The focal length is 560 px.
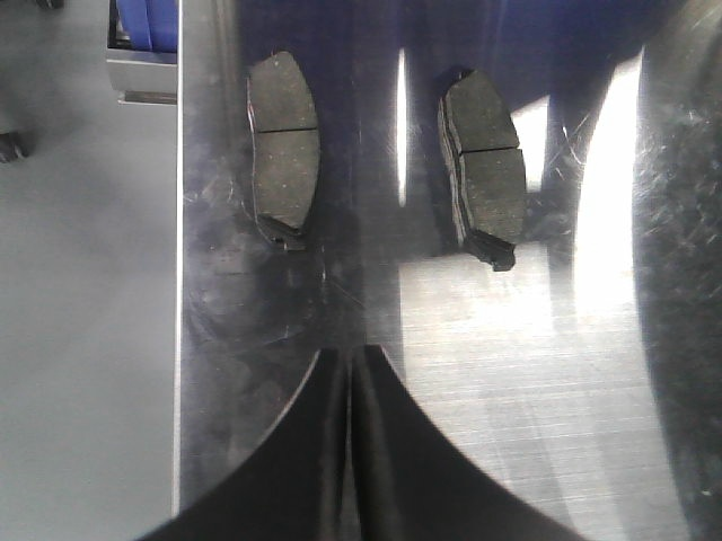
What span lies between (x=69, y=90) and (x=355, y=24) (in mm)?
1136

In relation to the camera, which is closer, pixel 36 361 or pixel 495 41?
pixel 495 41

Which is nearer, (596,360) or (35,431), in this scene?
(596,360)

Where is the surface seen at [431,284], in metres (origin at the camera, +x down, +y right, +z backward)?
(0.017, 0.043, -0.278)

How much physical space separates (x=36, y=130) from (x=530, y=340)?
48.83 inches

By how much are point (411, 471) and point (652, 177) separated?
0.296 meters

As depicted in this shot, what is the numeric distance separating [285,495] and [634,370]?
256mm

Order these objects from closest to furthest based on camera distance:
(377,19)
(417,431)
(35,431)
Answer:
(417,431)
(377,19)
(35,431)

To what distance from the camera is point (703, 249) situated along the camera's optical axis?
0.300 m

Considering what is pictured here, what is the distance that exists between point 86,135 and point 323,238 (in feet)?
3.665

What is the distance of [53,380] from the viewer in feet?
3.418

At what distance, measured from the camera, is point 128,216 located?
3.838 feet

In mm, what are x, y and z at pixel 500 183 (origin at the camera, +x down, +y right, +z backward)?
(-34, 80, -286)

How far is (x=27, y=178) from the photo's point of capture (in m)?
1.174

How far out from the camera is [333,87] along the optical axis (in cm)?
30.9

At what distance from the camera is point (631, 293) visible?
0.944 feet

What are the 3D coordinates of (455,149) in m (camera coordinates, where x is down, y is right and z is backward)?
(-0.053, 0.059, -0.296)

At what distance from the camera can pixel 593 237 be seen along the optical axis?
0.971 feet

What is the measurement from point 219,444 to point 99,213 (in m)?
1.039

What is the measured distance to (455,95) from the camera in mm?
303

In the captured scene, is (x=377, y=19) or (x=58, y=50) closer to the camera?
(x=377, y=19)

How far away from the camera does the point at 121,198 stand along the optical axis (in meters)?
1.182

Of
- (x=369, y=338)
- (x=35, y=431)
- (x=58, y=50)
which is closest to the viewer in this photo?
(x=369, y=338)
